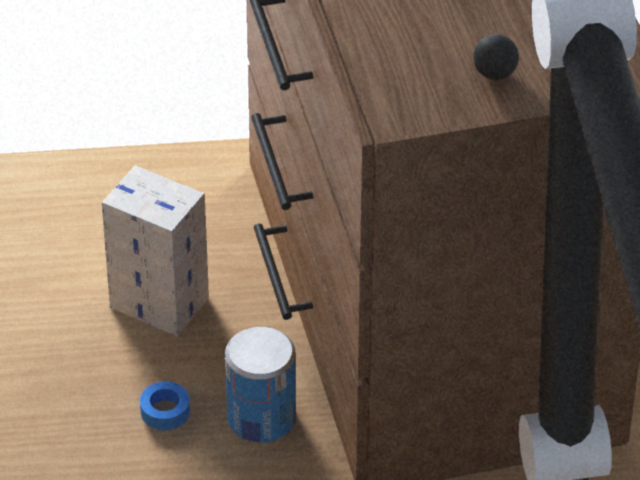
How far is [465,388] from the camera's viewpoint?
8.920ft

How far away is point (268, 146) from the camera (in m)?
2.80

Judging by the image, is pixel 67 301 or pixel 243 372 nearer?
pixel 243 372

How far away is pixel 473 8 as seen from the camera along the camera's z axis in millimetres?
2580

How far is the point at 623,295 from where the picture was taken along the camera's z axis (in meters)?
2.68

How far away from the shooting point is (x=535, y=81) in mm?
2506

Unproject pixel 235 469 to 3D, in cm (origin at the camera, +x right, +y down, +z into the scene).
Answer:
(-8.9, 24.3, 282.4)

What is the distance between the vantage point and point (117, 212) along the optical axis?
112.92 inches

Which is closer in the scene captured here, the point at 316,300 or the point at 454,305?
the point at 454,305

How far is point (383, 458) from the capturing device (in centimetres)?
276.6

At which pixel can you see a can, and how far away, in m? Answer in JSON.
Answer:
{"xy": [261, 384], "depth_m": 2.779}

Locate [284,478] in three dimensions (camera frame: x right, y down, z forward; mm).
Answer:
(-37, 252, 2816)

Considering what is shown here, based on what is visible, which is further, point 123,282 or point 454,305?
point 123,282

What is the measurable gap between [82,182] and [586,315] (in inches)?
33.20

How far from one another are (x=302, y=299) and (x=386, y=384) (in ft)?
0.91

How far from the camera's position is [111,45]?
4.46 metres

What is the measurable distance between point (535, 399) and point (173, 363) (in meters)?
0.42

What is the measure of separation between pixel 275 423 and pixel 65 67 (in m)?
1.71

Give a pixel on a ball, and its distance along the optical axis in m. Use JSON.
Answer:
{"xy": [496, 57], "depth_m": 2.476}
